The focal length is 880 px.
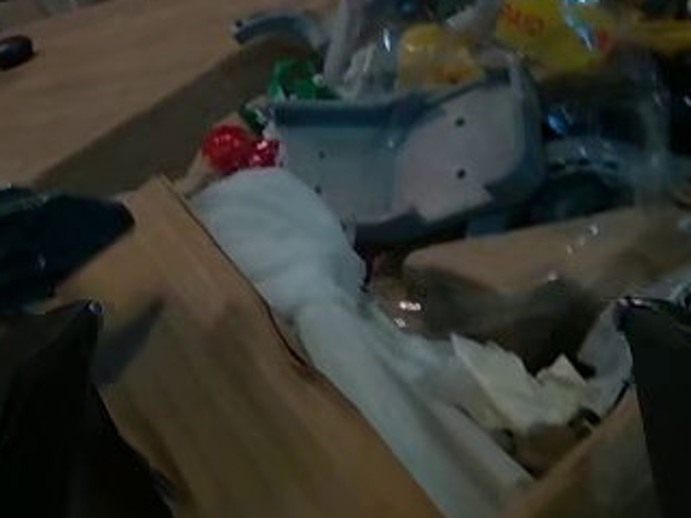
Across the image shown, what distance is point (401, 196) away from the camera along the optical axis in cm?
22.4

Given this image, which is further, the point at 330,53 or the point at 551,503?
the point at 330,53

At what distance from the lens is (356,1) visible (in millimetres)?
335

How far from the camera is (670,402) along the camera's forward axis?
0.323 feet

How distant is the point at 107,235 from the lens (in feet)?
0.602

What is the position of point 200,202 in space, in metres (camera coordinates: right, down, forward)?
(-0.037, -0.015, 0.220)

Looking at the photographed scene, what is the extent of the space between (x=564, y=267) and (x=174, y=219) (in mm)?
90

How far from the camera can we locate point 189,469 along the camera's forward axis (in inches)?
5.93

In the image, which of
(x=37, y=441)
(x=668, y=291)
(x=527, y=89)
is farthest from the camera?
(x=527, y=89)

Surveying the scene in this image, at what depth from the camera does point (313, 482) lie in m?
0.145

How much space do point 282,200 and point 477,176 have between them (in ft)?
0.160

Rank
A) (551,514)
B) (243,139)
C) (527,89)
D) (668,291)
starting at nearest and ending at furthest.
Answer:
(551,514) → (668,291) → (527,89) → (243,139)

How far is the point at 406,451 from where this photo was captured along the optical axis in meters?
0.151

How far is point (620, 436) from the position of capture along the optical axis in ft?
0.433

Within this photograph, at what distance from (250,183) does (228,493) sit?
93 millimetres

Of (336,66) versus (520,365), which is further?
(336,66)

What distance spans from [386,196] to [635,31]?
0.247 ft

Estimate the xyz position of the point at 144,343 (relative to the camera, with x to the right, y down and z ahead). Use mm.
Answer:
(-41, 17, 175)

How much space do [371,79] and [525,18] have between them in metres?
0.093

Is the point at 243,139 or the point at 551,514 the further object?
the point at 243,139

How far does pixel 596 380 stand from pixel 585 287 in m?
0.027

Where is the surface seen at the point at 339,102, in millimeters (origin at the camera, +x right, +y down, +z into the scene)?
(-2, -47, 255)

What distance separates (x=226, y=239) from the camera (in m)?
0.204
